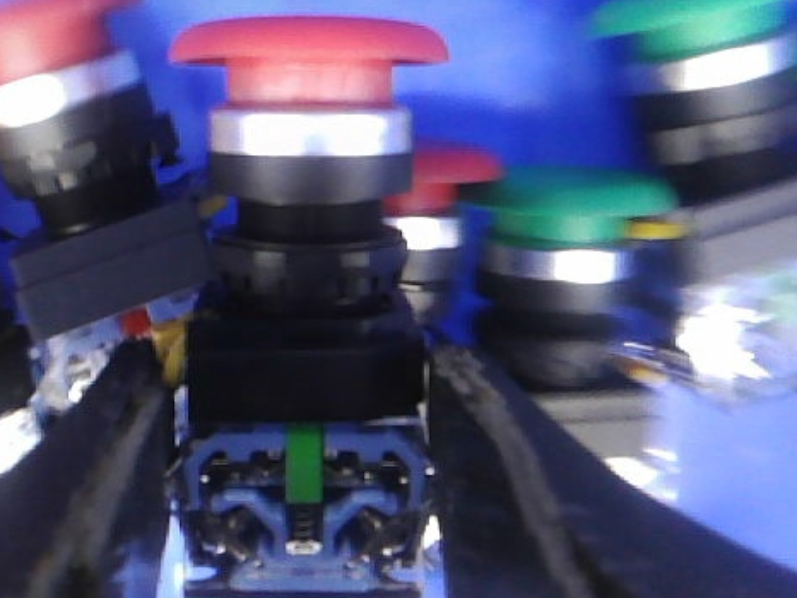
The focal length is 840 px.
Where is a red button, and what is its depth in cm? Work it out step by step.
Pixel: (442, 164)
Opposite edges: (443, 144), (443, 211)
Apparent size = 211 - 144 = 67 px
Physical size ≈ 1.2 cm
Distance = focal length * physical size / apparent size = 840 * 1.2 / 67 = 15.0 cm
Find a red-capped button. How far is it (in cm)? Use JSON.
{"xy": [47, 29], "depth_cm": 12.9}
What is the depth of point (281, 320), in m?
0.114
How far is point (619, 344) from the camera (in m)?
0.154
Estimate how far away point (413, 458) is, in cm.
11.5
